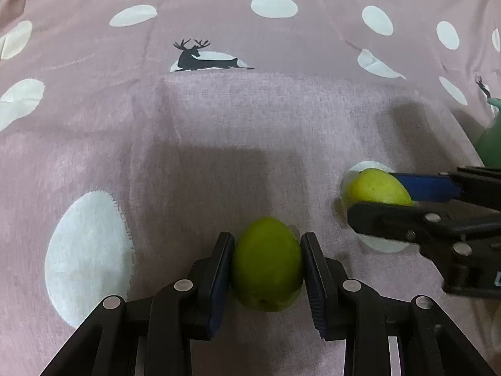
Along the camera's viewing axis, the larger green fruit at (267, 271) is 9 centimetres out.
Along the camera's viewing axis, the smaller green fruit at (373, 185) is 14 centimetres out.
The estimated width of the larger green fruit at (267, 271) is 3 centimetres.
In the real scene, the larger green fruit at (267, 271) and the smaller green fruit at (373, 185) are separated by 8 centimetres, point to point.
